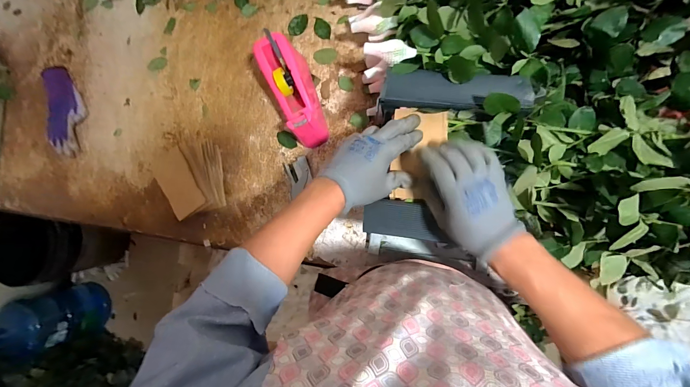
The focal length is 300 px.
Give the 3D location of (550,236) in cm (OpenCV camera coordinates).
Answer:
(28.8, 6.1, 42.3)

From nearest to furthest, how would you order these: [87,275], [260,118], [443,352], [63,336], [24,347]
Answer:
[443,352]
[260,118]
[24,347]
[63,336]
[87,275]

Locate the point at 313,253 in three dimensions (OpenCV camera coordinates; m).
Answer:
(-0.066, 0.124, 0.626)

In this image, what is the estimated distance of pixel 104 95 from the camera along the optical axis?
731mm

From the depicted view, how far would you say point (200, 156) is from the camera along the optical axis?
63.5 cm

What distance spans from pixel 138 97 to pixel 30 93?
11.88 inches

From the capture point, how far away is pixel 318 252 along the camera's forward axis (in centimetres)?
62.5

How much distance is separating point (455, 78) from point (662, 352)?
15.04 inches

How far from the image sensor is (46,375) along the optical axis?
3.967ft

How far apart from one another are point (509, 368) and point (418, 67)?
41.1cm

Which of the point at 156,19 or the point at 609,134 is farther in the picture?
the point at 156,19

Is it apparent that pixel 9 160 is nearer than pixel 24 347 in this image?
Yes

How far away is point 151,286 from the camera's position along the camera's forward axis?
1.632 metres

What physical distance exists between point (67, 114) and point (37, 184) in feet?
0.626

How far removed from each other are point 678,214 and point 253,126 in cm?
71.4

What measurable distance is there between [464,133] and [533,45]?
143 millimetres

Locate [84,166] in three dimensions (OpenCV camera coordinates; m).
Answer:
(-0.617, -0.063, 0.715)

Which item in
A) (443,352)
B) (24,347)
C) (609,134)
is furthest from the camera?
(24,347)

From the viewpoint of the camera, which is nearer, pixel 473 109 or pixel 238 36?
pixel 473 109

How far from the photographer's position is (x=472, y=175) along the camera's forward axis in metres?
0.356

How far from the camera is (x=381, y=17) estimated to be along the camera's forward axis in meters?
0.526

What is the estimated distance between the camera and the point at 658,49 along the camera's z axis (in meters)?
0.482

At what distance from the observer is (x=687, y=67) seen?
0.455m
